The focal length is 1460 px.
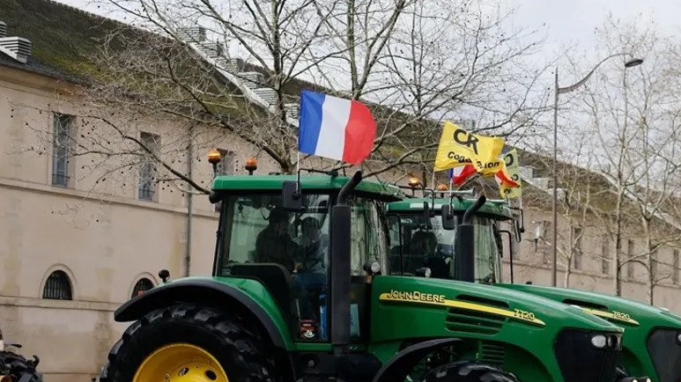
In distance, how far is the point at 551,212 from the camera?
58.5 meters

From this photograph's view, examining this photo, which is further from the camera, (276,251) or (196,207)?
(196,207)

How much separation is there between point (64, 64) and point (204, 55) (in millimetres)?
7920

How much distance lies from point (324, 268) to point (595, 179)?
41527mm

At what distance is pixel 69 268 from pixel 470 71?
13.1 metres

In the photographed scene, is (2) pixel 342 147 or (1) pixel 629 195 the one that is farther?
(1) pixel 629 195

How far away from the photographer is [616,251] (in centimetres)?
4941

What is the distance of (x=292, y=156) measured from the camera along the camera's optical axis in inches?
1277

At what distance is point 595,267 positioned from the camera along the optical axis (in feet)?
234

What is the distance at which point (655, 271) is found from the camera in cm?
5960

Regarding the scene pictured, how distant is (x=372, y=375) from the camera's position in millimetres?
13048

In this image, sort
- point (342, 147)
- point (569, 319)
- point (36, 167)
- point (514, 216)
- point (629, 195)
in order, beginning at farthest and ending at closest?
point (629, 195) → point (36, 167) → point (514, 216) → point (342, 147) → point (569, 319)

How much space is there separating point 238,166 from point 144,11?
8738 millimetres

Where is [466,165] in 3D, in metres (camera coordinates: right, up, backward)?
(1.80, 0.37, -20.94)

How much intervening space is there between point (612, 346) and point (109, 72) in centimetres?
2299

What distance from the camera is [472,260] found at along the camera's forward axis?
16.3 meters

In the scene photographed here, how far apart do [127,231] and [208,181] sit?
2.72m

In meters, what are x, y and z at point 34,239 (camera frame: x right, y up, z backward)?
(-7.94, -1.27, -37.84)

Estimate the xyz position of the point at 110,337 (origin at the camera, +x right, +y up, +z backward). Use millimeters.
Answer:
(-6338, -4043, -40153)

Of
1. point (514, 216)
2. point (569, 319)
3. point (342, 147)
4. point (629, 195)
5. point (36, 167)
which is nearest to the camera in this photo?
point (569, 319)

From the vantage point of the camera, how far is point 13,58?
1491 inches

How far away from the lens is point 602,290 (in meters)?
72.1

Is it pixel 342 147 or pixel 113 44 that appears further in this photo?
pixel 113 44
